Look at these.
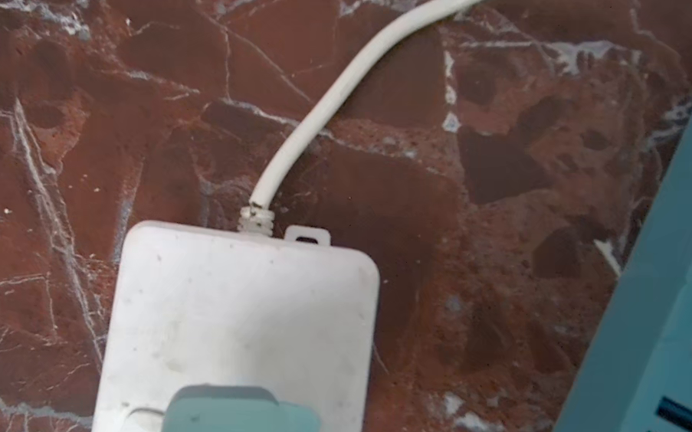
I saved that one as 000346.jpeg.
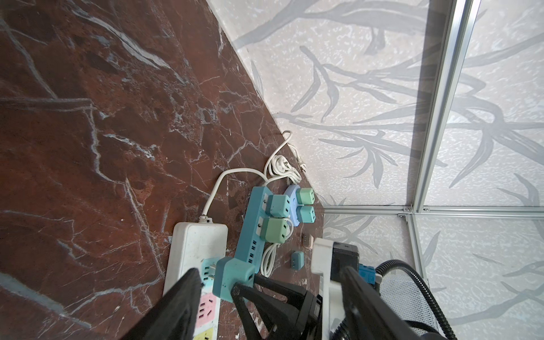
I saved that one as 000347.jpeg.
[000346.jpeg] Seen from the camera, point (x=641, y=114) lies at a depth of 20.5 cm.
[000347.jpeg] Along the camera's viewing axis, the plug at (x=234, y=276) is 23.2 cm out.
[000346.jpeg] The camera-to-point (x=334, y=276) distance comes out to 15.4 cm.
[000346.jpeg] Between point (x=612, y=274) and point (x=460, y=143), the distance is 6.2 cm.
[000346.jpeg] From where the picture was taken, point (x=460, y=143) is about 19.8 cm away.
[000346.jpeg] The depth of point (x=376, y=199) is 19.1 cm.
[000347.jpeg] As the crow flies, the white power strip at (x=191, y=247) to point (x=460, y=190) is 89.7 cm.
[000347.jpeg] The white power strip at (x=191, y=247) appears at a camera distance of 24.7 cm.
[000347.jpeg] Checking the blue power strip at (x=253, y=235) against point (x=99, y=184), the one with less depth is point (x=99, y=184).
